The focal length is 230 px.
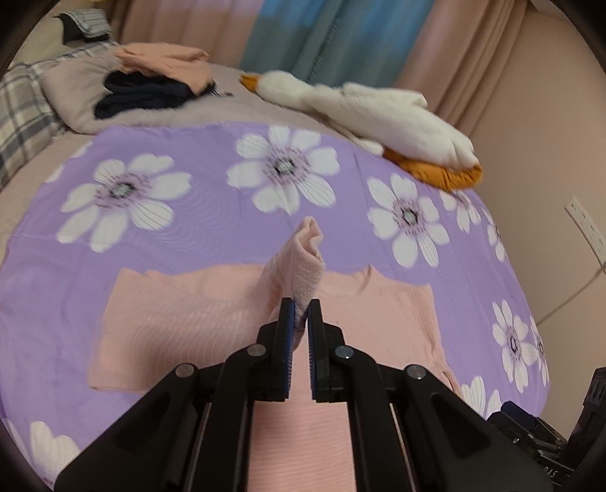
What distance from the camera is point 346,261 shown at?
36.8 cm

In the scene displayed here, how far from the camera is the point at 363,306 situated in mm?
310

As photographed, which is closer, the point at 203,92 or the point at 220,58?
the point at 203,92

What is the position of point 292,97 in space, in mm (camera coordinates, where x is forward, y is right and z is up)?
(633, -35, 481)

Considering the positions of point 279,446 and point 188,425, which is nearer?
point 188,425

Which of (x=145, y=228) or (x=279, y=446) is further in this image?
(x=145, y=228)

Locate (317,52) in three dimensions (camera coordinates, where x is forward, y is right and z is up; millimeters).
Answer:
(866, 69, 985)

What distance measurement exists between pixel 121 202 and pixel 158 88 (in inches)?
12.33

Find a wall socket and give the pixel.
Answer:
(585,227)

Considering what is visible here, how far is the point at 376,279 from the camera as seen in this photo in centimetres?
35.4

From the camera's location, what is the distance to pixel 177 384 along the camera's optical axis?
57mm

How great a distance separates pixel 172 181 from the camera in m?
0.354

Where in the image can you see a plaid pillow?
(19, 110)

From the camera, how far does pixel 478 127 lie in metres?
1.139

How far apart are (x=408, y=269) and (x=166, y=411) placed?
43.4 centimetres

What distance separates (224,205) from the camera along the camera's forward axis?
14.20 inches

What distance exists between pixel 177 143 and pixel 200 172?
12.0 centimetres

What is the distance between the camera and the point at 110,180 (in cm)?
29.8

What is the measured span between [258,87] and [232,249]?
2.188ft
